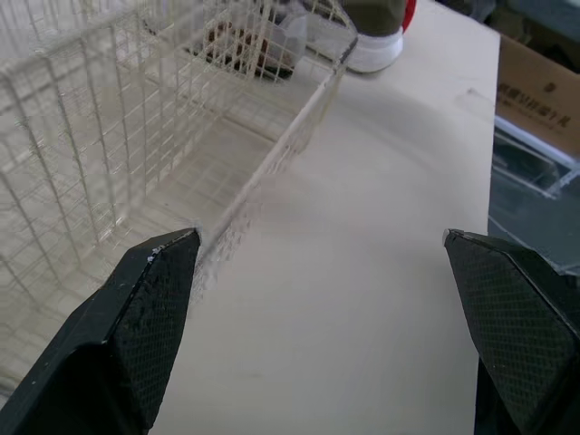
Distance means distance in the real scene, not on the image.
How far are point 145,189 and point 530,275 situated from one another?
0.238 metres

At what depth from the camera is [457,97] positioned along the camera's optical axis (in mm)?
453

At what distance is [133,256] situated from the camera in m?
0.073

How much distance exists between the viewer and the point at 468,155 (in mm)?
384

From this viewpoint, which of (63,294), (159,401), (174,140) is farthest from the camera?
(174,140)

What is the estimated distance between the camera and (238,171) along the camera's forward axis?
0.925 ft

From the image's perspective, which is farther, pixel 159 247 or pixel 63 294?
pixel 63 294

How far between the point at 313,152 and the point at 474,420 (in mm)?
226

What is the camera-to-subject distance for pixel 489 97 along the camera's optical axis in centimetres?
48.2

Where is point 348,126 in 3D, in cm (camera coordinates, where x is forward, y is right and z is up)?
(35.1, 5.4, 8.7)

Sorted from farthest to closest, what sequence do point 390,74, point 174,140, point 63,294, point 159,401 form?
point 390,74 > point 174,140 > point 63,294 > point 159,401

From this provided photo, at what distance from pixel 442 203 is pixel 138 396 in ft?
1.021

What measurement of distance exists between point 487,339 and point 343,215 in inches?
8.07

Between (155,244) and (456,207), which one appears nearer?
(155,244)

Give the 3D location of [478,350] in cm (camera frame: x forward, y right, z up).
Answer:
(8.4, 4.4, -3.2)

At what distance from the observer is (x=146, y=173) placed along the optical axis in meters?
0.258

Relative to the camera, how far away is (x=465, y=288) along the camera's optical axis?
0.298 ft

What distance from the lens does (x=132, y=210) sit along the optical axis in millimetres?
238

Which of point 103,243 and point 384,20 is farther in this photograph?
point 384,20

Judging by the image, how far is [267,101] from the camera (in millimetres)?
340

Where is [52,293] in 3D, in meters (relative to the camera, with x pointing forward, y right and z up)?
(0.196, -0.135, -0.044)

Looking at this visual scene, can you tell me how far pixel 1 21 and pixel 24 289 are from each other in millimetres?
249

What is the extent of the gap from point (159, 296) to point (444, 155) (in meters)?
0.359
